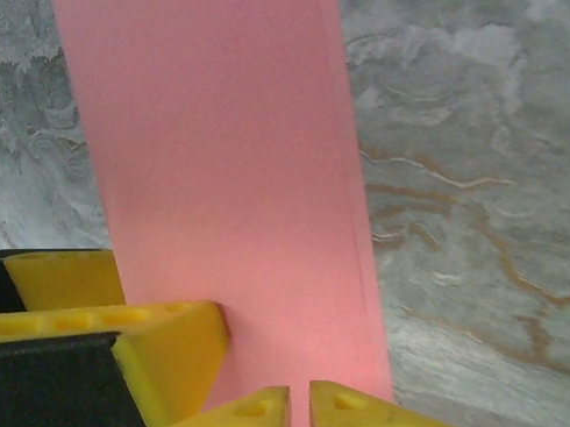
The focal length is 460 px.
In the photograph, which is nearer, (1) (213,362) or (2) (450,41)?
(2) (450,41)

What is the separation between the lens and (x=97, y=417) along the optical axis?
96mm

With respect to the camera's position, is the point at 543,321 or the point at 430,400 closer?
the point at 543,321

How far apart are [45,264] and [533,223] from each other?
162mm

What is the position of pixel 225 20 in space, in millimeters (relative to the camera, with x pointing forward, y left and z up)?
(120, 15, 50)

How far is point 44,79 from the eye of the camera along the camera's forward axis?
0.234 metres

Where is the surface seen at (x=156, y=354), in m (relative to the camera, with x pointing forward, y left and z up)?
(0.104, 0.030, -0.033)

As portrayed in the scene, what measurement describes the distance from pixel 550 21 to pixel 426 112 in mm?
27

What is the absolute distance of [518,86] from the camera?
0.084m

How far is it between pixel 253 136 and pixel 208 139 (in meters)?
0.014

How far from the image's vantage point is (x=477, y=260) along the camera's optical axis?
96 millimetres

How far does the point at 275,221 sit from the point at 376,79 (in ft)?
0.150

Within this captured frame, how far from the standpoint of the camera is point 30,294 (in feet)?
0.555

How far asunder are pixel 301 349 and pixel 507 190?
0.072m

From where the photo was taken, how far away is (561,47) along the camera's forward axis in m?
0.078

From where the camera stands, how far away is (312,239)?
12.2cm

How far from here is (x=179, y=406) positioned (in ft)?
0.353

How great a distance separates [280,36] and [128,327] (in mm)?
79

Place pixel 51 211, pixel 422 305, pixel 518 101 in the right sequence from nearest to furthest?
pixel 518 101, pixel 422 305, pixel 51 211

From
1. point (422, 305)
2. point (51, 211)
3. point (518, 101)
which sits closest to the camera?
point (518, 101)

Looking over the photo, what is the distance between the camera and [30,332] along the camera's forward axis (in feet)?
0.335

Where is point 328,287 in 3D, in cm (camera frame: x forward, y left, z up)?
(12.2, -1.2, -2.0)

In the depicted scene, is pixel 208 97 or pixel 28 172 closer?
pixel 208 97
